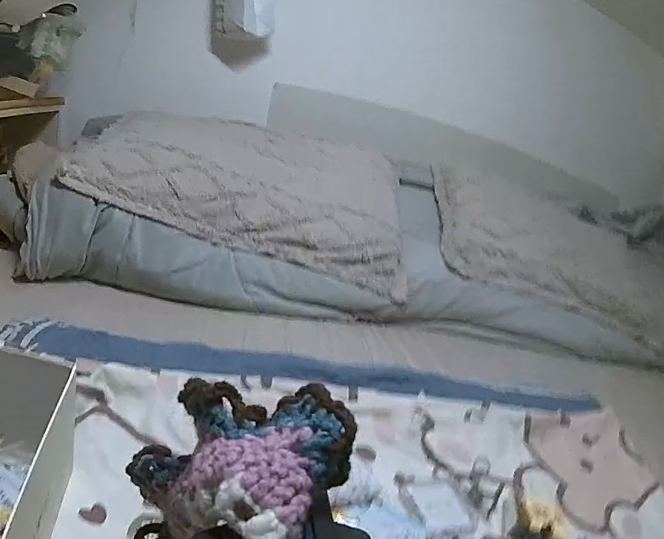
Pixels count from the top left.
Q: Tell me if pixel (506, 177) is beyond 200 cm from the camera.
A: no
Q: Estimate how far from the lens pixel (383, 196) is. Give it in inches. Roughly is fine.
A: about 39 in
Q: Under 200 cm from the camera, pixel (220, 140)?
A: yes
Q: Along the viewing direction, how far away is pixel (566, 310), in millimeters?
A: about 944 mm
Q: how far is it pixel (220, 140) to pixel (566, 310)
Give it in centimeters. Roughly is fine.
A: about 83 cm
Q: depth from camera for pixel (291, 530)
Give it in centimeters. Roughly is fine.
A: about 8 cm
